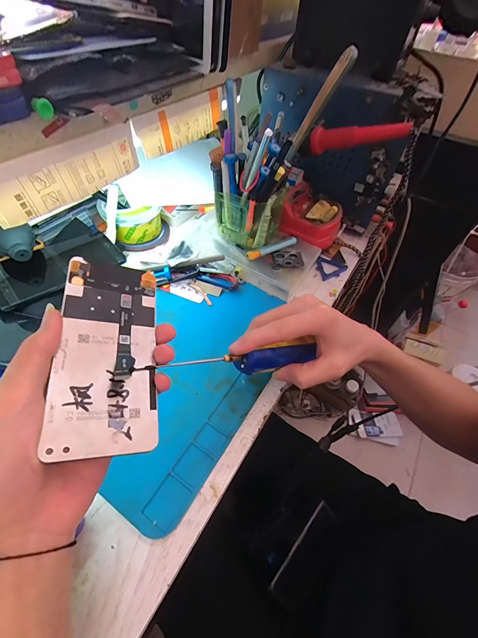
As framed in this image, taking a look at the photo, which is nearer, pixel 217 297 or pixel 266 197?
pixel 266 197

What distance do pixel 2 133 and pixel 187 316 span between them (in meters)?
0.238

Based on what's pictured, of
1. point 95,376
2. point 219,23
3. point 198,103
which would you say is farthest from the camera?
point 198,103

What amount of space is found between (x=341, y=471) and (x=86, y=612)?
402 mm

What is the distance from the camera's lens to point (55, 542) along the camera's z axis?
0.166m

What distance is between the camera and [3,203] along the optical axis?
0.224 metres

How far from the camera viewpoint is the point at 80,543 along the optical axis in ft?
0.736

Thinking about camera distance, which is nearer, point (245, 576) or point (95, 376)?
point (95, 376)

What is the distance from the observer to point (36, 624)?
15.1 centimetres

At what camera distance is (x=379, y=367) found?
34.5 centimetres

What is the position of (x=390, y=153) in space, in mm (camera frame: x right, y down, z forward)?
(221, -241, 411)

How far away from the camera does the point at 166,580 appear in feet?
0.701

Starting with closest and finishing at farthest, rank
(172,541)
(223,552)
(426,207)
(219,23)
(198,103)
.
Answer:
(172,541)
(219,23)
(198,103)
(223,552)
(426,207)

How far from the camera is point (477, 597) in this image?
13.31 inches

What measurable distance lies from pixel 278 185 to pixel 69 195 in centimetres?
23.6

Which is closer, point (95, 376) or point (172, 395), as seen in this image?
point (95, 376)

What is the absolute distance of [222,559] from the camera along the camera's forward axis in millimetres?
384

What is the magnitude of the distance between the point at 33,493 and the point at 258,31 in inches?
21.13

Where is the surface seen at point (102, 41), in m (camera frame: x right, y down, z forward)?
(-0.118, -0.240, 0.243)

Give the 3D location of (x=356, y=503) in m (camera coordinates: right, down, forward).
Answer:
(0.178, 0.281, 0.428)

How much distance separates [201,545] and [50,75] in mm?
538

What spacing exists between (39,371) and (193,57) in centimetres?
34.9

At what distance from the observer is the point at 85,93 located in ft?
0.735
